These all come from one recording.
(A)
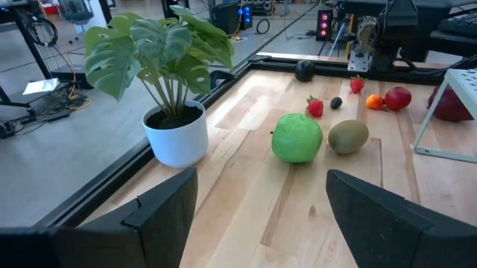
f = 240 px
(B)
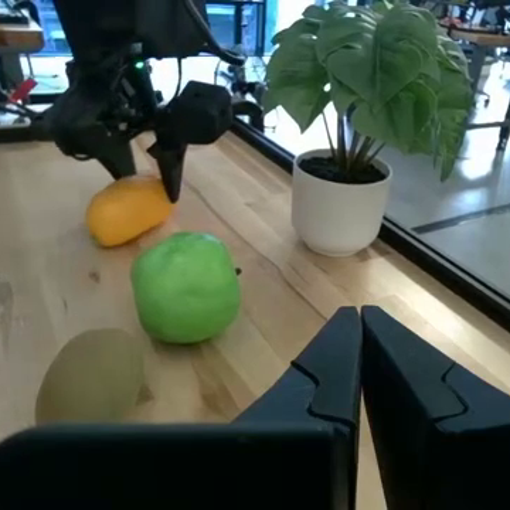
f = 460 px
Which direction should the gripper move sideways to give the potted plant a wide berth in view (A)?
right
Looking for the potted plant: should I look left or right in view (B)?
right
